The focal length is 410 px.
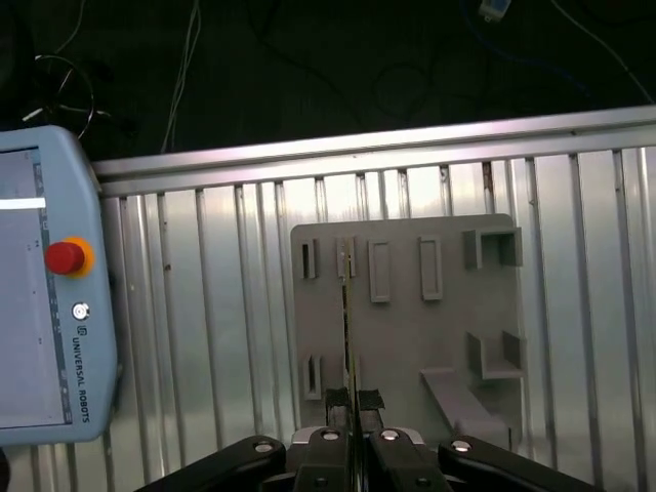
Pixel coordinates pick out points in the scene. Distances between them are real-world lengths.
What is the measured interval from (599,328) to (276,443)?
37.9 centimetres

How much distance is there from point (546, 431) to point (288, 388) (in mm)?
249

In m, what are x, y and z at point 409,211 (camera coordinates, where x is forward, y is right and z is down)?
(0.387, 0.078, -0.037)

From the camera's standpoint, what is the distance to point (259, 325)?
399 mm

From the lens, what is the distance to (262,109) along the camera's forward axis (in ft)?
4.048

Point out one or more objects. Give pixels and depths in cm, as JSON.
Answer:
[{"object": "holder", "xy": [410, 328], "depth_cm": 37.9}, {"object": "pendant", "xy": [42, 308], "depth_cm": 37.7}]

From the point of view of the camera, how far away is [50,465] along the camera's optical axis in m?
0.415

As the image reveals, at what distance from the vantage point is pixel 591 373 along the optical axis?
0.376m

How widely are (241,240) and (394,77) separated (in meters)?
0.996

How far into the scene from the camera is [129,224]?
407mm

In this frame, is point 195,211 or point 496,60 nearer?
point 195,211

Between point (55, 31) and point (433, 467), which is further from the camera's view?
point (55, 31)

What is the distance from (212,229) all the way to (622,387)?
1.369ft

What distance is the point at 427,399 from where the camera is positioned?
380 mm

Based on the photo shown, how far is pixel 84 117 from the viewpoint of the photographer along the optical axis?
1.178 metres

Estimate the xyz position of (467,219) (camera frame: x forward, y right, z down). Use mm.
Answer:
(375, 130, -29)

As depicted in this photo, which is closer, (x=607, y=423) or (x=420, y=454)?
(x=420, y=454)

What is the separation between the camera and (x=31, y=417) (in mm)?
382
